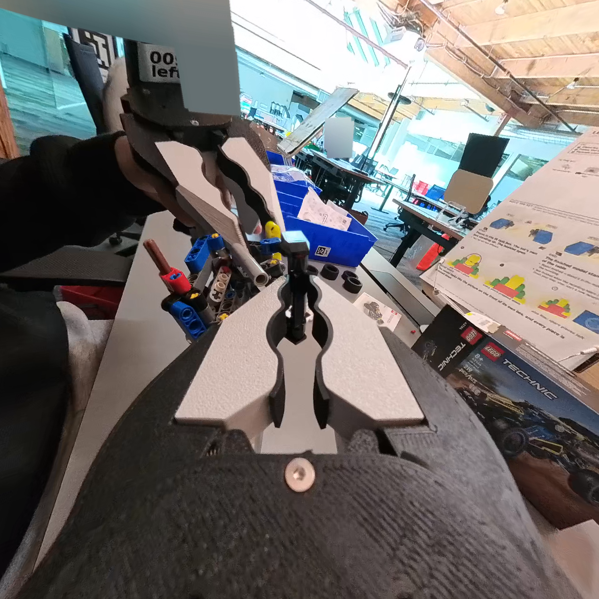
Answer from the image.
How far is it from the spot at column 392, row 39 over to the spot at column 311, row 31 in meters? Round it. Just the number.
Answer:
1.61
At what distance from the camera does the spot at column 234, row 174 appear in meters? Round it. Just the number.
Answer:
0.19
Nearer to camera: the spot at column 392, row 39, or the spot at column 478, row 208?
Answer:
spot at column 478, row 208
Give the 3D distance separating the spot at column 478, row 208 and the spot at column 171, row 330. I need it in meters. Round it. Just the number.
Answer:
2.12
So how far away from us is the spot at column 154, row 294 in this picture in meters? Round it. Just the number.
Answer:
0.38
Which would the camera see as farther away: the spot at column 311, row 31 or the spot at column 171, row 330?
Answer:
spot at column 311, row 31
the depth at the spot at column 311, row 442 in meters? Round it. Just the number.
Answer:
0.28
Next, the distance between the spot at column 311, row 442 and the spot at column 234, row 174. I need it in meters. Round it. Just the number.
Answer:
0.28
